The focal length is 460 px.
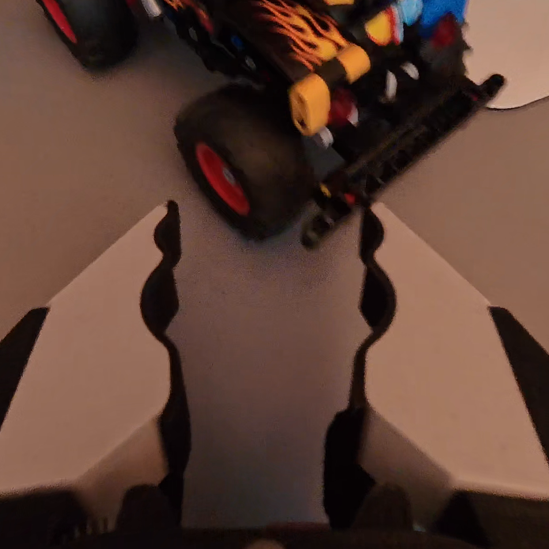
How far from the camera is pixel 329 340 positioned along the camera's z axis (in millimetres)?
178

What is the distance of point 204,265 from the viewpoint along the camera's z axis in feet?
0.613

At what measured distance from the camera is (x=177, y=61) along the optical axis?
0.224m

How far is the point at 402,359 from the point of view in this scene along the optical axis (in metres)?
0.081

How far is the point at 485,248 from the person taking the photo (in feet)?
0.637

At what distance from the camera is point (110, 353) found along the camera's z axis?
0.265 feet

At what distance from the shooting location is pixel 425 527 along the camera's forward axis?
7.1 cm

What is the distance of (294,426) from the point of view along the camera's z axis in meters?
0.167

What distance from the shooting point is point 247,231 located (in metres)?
0.181
